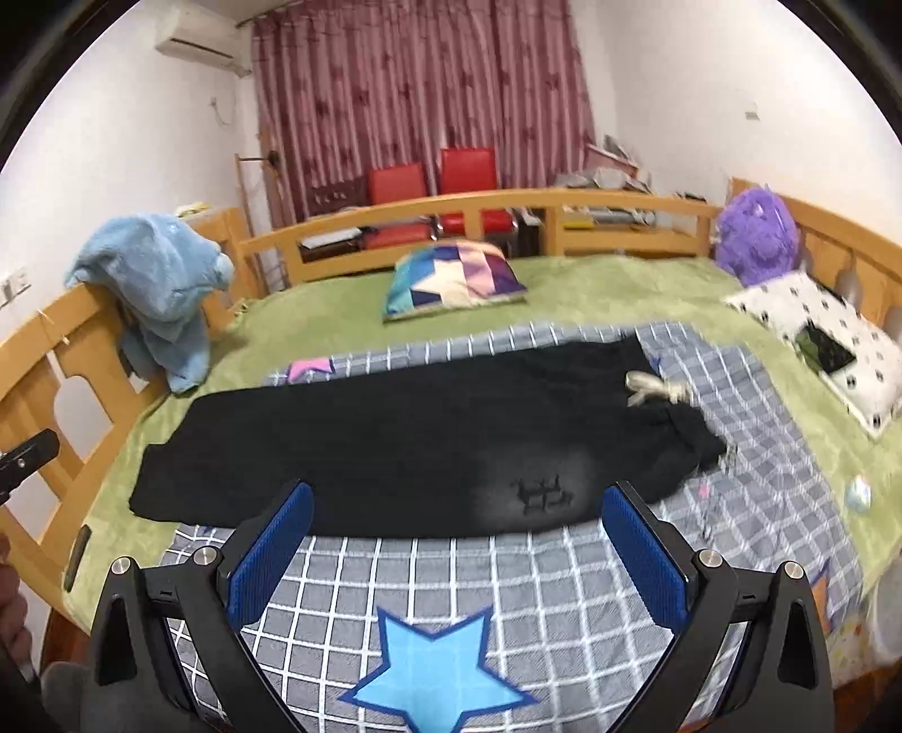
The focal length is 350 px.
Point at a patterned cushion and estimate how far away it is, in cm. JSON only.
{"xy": [453, 279], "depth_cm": 84.6}
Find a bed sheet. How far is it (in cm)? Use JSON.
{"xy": [592, 286], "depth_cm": 90.7}
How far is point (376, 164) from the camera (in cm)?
197.6
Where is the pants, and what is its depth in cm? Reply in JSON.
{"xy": [427, 440], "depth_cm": 46.5}
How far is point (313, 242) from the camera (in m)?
1.806
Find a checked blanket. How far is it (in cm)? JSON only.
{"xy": [506, 586], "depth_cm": 30.4}
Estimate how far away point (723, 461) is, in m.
0.377
